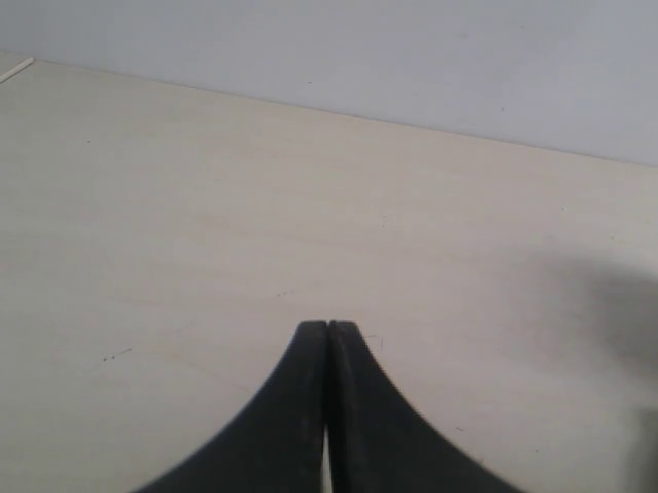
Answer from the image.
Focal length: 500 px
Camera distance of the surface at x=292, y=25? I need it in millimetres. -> around 591 millimetres
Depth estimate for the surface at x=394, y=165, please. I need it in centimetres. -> around 56.5 centimetres
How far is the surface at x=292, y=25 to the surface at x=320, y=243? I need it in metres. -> around 0.296 metres
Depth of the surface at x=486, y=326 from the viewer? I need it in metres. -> around 0.385 metres
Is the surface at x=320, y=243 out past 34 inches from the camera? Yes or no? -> no
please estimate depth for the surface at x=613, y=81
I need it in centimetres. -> around 60.7 centimetres
